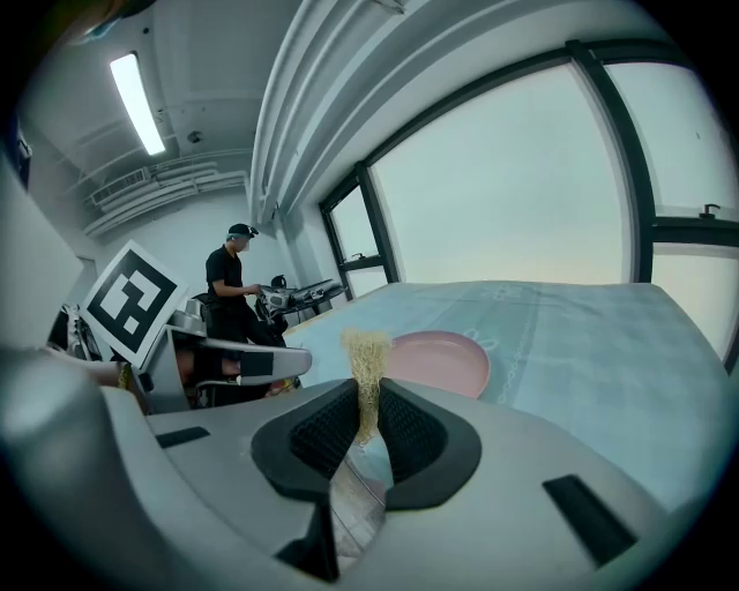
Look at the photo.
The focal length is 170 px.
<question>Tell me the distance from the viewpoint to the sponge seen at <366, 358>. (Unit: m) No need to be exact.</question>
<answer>0.11 meters</answer>
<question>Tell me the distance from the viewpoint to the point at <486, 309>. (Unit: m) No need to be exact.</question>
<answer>0.49 meters</answer>
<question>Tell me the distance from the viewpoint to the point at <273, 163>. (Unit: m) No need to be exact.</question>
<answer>1.27 meters</answer>
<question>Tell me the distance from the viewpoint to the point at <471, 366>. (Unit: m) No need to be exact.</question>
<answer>0.29 meters</answer>
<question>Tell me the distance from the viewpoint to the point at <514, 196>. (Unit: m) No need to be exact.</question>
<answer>0.69 meters</answer>
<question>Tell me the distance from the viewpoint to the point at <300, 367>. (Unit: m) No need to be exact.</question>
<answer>0.15 meters</answer>
